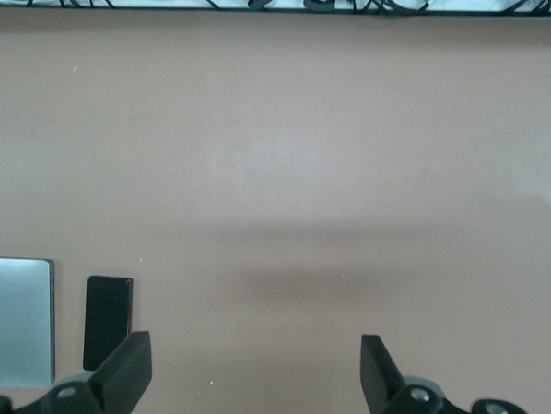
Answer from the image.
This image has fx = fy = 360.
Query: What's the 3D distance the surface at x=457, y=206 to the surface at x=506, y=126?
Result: 0.143 m
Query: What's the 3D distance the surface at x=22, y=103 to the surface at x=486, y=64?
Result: 0.726 m
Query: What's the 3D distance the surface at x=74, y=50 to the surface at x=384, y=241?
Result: 0.571 m
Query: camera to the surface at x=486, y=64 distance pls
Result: 0.538 m
